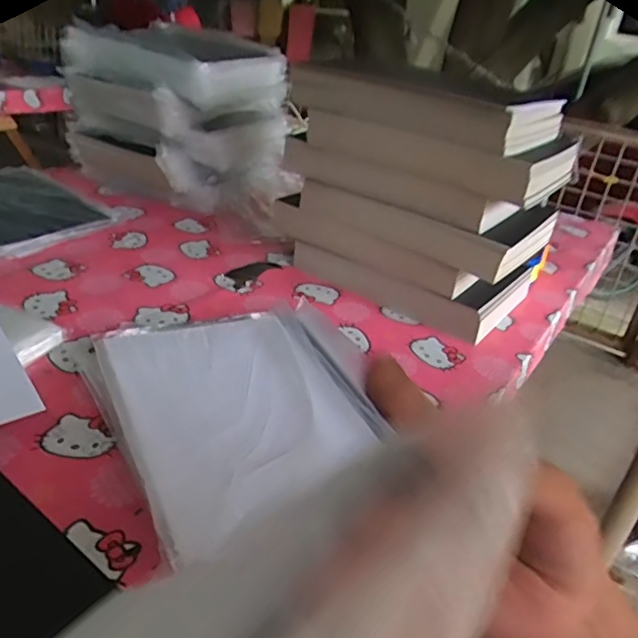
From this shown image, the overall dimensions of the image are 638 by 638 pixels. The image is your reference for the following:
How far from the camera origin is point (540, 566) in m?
0.228

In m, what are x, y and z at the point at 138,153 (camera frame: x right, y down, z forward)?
(-0.399, -0.367, 1.259)

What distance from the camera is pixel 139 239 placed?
1145 mm

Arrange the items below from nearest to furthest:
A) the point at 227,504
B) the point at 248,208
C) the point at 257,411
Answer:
the point at 227,504
the point at 257,411
the point at 248,208

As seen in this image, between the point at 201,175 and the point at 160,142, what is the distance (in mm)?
108

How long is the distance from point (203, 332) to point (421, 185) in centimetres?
40.8

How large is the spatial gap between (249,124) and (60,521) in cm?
98.0

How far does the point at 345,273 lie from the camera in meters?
1.060

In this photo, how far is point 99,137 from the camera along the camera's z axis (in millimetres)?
1286

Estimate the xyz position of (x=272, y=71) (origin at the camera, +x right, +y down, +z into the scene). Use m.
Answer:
(-0.108, -0.579, 1.332)

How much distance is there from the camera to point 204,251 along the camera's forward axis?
1.128 meters

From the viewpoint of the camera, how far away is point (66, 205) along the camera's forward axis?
1193 millimetres

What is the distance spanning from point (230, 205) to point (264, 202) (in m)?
0.108

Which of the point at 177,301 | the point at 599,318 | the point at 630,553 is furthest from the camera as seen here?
the point at 599,318

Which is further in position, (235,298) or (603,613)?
(235,298)

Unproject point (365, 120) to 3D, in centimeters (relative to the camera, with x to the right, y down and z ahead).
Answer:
(7.4, -32.0, 91.6)

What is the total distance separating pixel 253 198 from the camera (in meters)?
1.323

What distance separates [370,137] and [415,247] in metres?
0.195

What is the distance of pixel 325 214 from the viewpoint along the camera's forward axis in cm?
102.9

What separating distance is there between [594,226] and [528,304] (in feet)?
1.682

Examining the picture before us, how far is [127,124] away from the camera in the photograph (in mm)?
1231

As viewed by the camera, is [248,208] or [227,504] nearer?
[227,504]

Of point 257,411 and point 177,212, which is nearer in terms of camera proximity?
point 257,411
